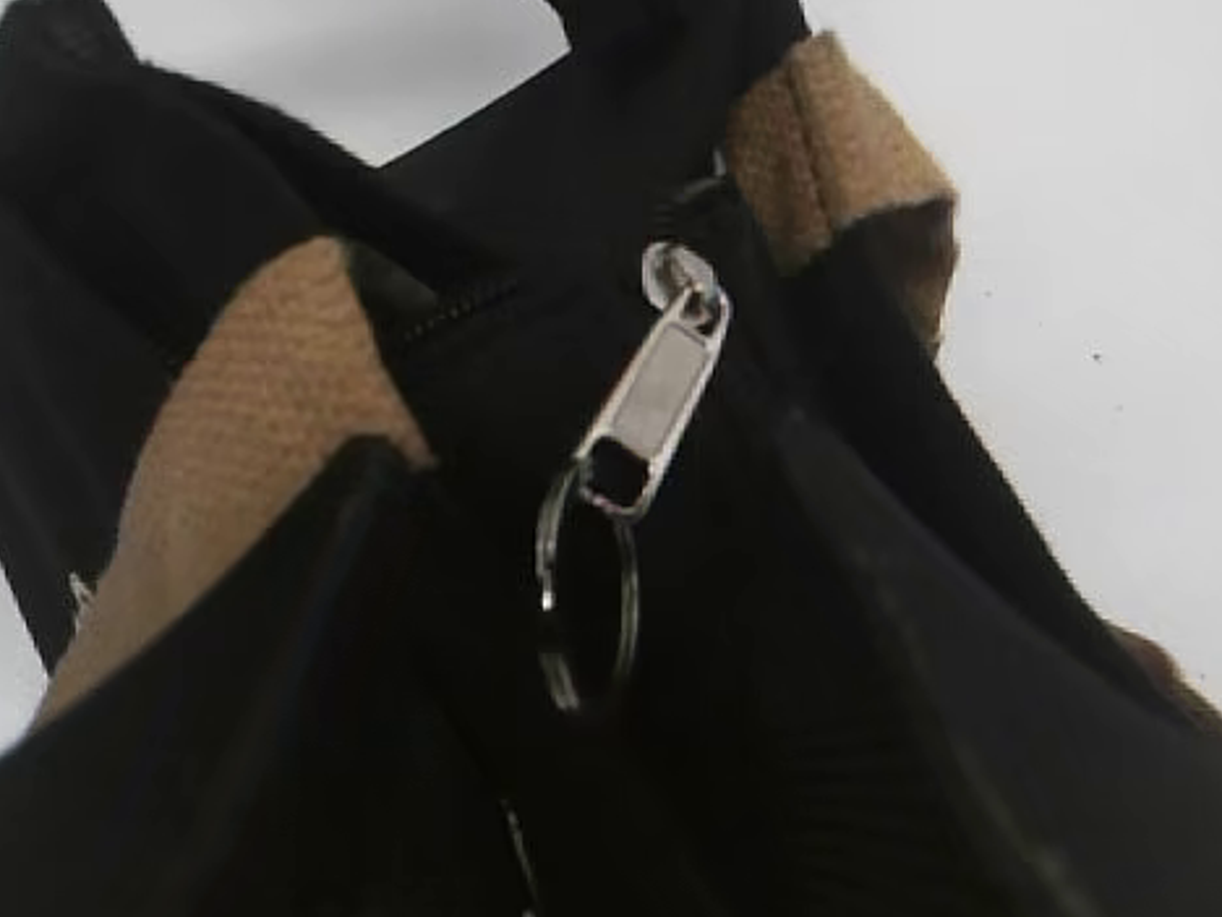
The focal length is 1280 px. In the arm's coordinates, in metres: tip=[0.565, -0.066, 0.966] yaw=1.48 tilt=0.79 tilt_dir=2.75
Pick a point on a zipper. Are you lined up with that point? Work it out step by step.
Zipper: pixel (654, 382)
Going straight down, the gripper lands at: (576, 547)
Gap right in the image ≈ 0.009 m
Gap up in the image ≈ 0.017 m
Image right, in the arm's axes = (cos(yaw), sin(yaw)) = (cos(1.48), sin(1.48)) = (0.091, 0.996)
Image up, in the arm's axes = (-sin(yaw), cos(yaw)) = (-0.996, 0.091)
Move = gap right * image right + gap up * image up = 0.009 * (0.091, 0.996) + 0.017 * (-0.996, 0.091) = (-0.016, 0.011) m
Goal = tip + move = (0.565, -0.066) + (-0.016, 0.011) = (0.549, -0.055) m
Length of the move = sqrt((-0.016)^2 + 0.011^2) = 0.019 m
Lined up (within 0.02 m)? 0.019 < 0.02, so yes
